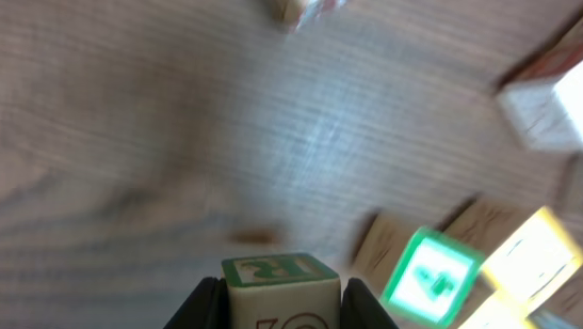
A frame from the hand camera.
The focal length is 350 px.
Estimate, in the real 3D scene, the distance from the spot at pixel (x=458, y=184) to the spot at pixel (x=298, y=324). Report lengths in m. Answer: My estimate is 0.111 metres.
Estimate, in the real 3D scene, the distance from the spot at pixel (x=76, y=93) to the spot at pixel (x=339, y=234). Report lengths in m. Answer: My estimate is 0.121 metres.
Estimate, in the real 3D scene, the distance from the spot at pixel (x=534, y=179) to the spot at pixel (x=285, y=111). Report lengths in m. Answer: My estimate is 0.122 metres.
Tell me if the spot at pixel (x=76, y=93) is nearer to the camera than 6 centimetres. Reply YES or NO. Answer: NO
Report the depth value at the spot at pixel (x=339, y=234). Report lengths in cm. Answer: Its depth is about 15.1 centimetres.
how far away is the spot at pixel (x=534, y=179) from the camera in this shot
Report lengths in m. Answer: Close to 0.166 metres.
